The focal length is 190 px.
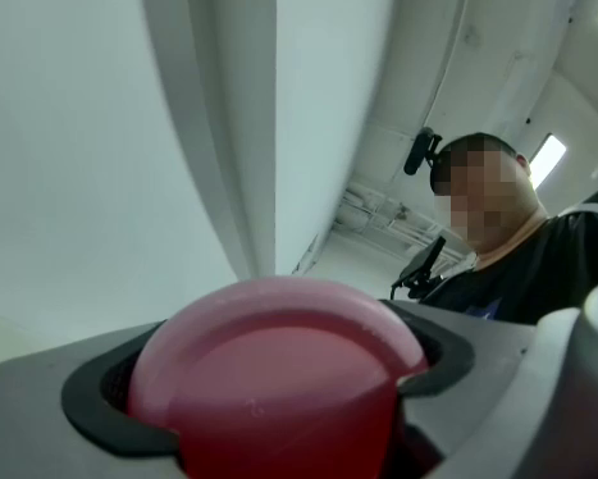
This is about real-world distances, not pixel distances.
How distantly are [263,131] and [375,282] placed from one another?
281.4cm

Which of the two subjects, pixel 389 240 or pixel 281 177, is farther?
pixel 389 240

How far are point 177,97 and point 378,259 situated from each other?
3133 millimetres

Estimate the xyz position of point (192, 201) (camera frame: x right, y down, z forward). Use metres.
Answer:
(-0.309, -0.105, 0.503)

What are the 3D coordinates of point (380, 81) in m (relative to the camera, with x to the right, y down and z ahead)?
(0.764, -1.343, 1.313)

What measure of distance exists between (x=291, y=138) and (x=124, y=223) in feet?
1.553

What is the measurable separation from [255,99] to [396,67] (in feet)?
5.595

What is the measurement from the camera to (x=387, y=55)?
1.106m

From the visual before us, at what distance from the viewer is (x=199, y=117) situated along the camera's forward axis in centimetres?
36.7

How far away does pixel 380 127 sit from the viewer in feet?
5.406

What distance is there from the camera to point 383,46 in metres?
0.905

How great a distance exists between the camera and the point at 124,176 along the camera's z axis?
0.282m

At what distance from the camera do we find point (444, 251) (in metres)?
2.488

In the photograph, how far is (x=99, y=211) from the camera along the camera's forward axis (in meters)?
0.263

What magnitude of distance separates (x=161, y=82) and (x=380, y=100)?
1.915 metres

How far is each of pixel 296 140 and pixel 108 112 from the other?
1.530 feet

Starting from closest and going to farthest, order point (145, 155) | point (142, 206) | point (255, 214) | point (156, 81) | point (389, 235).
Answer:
1. point (156, 81)
2. point (145, 155)
3. point (142, 206)
4. point (255, 214)
5. point (389, 235)

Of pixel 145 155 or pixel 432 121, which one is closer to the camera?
pixel 145 155

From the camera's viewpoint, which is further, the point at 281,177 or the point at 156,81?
the point at 281,177

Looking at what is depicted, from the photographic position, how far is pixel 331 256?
2.932 metres

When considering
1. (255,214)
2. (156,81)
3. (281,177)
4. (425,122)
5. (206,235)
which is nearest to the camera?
(156,81)

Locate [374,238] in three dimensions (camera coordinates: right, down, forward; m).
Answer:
(1.221, 0.006, 3.086)

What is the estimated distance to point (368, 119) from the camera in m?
1.574
